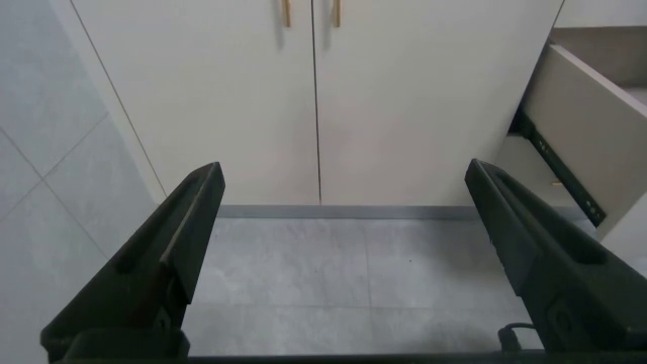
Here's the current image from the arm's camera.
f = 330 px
(1) between pixel (x=318, y=341) and pixel (x=455, y=49) which is further from camera
Solution: pixel (x=318, y=341)
(2) between pixel (x=455, y=284) and pixel (x=163, y=123) which is further from camera
Solution: pixel (x=455, y=284)
